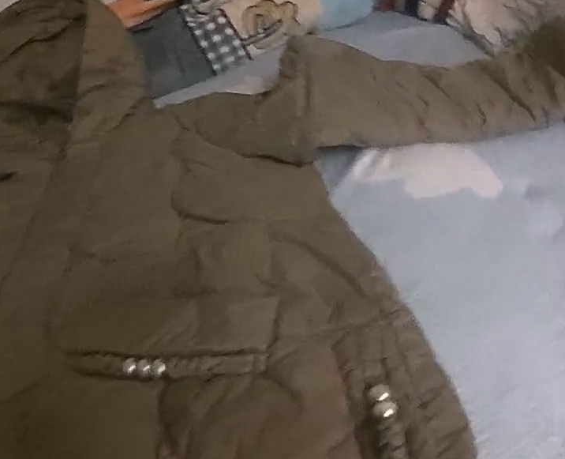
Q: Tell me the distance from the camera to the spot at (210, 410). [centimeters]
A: 21.6 cm
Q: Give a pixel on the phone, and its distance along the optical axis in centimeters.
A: phone not found
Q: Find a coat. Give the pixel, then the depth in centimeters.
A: (112, 337), 27.2 cm
